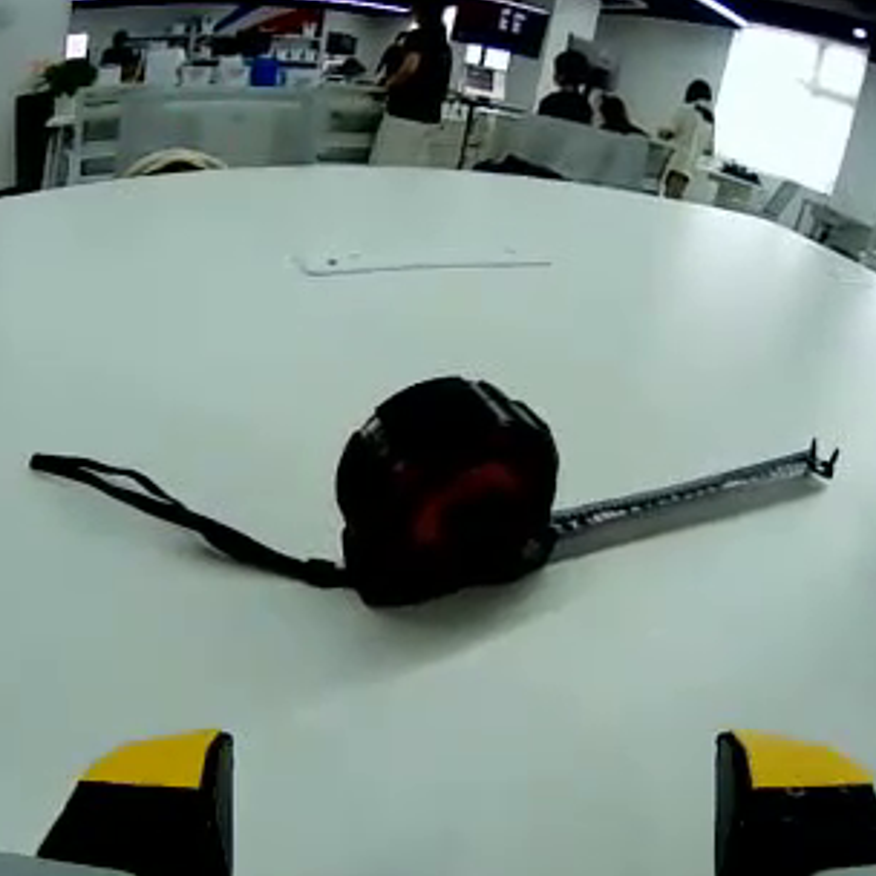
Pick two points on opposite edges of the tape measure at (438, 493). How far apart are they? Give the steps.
True span ≈ 8.3 cm
Edge pixels: (418, 385), (456, 589)
Apparent span = √((456 − 418)² + (589 − 385)²) = 208 px
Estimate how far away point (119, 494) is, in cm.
23.7
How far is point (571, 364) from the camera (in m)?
0.463
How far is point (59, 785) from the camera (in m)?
0.139
